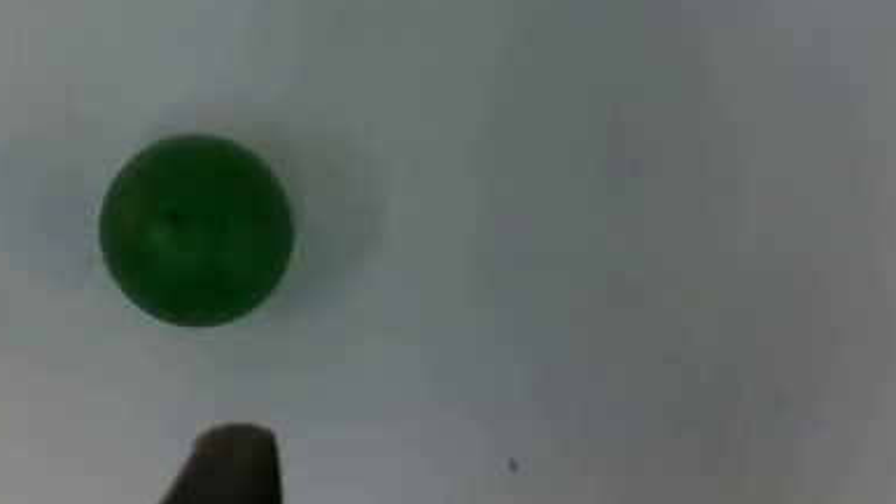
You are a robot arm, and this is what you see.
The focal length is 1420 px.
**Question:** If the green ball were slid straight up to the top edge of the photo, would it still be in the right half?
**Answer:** no

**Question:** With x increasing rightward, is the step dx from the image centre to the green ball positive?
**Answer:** no

